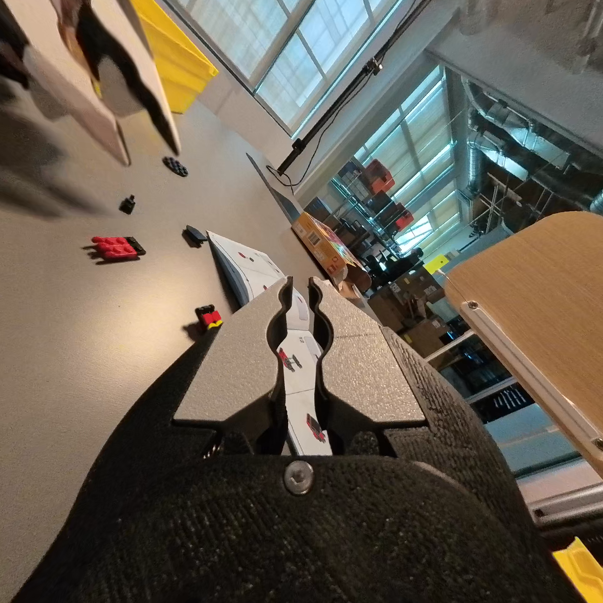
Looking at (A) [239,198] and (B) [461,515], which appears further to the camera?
(A) [239,198]

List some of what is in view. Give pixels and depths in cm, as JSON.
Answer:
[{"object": "open instruction booklet", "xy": [251, 270], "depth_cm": 27.4}, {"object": "wooden panel", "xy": [538, 310], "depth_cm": 35.0}]

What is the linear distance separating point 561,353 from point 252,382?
1.397ft

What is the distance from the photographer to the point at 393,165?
15.352 ft

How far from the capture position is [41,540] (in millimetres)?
86

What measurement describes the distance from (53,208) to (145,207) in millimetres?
77

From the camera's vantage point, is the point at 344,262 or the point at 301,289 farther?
the point at 344,262

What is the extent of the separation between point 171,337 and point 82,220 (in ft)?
0.347

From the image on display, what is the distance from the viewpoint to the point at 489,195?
4974 mm

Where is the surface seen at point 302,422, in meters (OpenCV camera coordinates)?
(0.001, 0.100, 0.208)

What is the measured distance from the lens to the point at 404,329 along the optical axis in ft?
9.174

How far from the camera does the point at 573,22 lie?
2.106 metres

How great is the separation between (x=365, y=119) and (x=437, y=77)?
4.865 feet

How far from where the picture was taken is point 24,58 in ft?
0.463

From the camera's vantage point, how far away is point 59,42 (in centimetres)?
14.8

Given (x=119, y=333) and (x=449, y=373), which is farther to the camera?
(x=449, y=373)

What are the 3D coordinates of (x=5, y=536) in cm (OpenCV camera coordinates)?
(-9.6, 7.6, 8.2)

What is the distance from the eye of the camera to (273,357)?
8.3 cm
